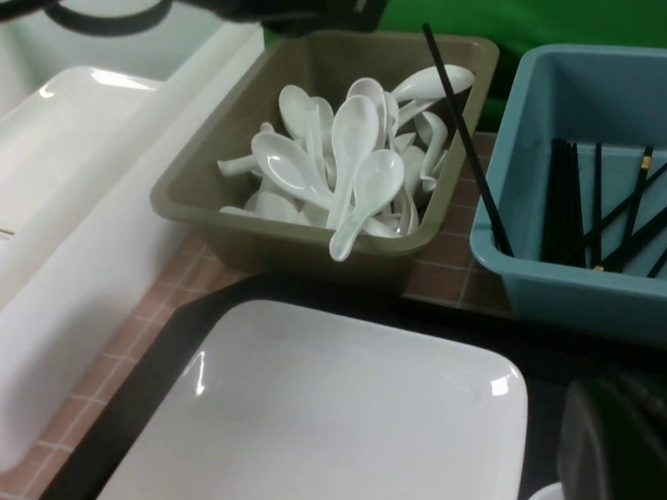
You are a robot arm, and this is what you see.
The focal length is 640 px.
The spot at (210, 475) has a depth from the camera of 0.422 meters.
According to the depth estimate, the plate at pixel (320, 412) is 0.443 meters from the camera.
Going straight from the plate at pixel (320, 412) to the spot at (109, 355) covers 0.178 meters.
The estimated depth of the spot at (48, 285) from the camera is 0.427 meters.
